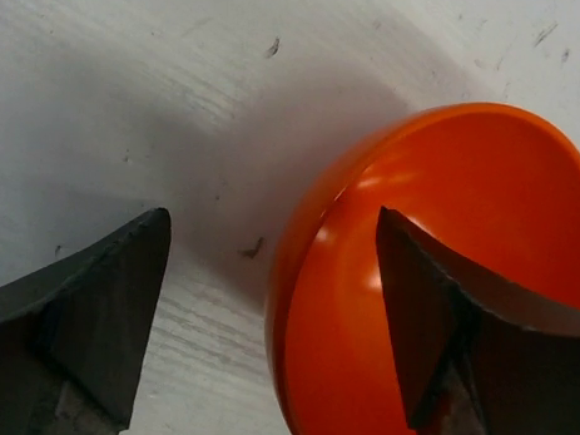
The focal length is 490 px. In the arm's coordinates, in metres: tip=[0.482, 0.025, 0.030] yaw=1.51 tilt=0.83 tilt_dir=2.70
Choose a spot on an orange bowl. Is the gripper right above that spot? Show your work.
Orange bowl: at (484, 174)
Going straight down, the gripper lands at: (250, 234)
Offset right in the image ~ 0.063 m
Offset up in the image ~ 0.022 m
Image right, in the arm's axes = (cos(yaw), sin(yaw)) = (cos(1.51), sin(1.51)) = (0.061, 0.998)
Image up, in the arm's axes = (-sin(yaw), cos(yaw)) = (-0.998, 0.061)
Move = offset right * image right + offset up * image up = 0.063 * (0.061, 0.998) + 0.022 * (-0.998, 0.061) = (-0.018, 0.064) m
Target = tip + move = (0.482, 0.025) + (-0.018, 0.064) = (0.464, 0.089) m
Distance to move = sqrt((-0.018)**2 + 0.064**2) = 0.066 m
Lined up (within 0.02 m)? 0.066 >= 0.02, so no
